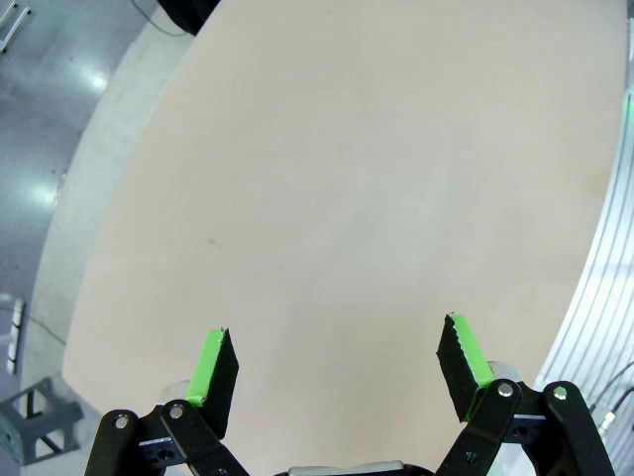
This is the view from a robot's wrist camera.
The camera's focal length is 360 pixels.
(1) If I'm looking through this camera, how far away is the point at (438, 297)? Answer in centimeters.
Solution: approx. 38.1 centimeters
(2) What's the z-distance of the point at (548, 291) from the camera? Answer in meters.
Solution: approx. 0.362 meters
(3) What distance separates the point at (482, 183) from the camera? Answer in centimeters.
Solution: approx. 38.0 centimeters
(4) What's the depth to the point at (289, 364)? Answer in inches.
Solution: approx. 15.8 inches
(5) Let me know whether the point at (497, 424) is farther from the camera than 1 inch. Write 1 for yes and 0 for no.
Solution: 1
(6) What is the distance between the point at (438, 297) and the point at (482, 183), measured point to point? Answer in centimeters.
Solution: approx. 14.1 centimeters
